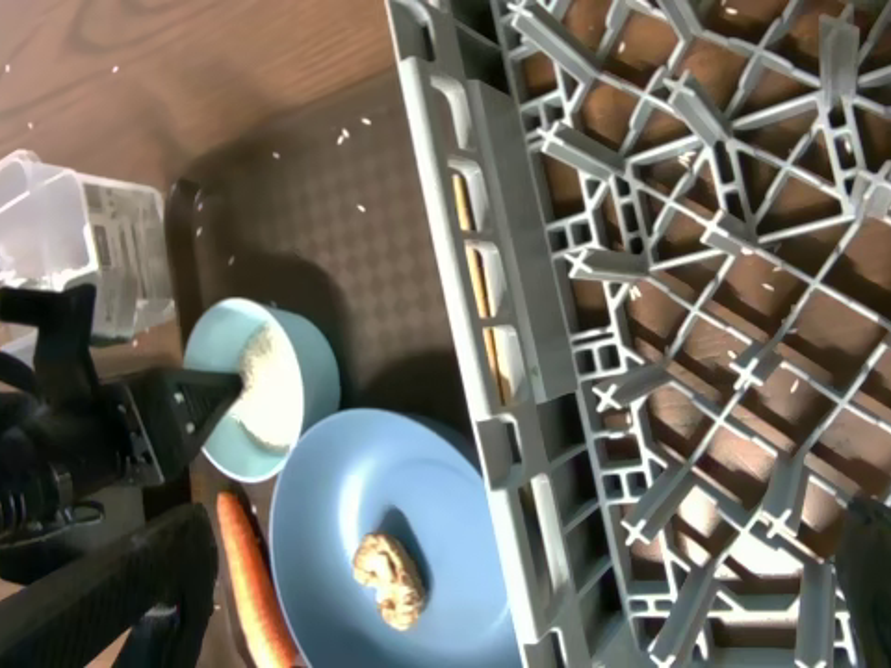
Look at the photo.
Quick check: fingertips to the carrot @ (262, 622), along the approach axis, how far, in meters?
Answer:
~0.237 meters.
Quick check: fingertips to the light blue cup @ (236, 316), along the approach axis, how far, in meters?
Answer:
~0.317 meters.
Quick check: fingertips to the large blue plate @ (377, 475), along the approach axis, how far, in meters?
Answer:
~0.246 meters.
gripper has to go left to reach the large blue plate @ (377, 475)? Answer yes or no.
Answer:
Yes.
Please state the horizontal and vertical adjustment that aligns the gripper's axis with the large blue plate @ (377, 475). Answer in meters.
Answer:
0.102 meters to the left, then 0.179 meters down.
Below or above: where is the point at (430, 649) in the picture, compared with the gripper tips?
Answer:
Below.
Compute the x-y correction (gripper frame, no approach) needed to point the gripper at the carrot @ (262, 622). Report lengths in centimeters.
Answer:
19.8 centimeters to the left, then 30.5 centimeters down.
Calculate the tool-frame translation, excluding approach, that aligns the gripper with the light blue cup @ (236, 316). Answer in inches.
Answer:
8.3 inches to the left, then 3.8 inches down.
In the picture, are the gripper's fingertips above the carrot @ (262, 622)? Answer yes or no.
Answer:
Yes.
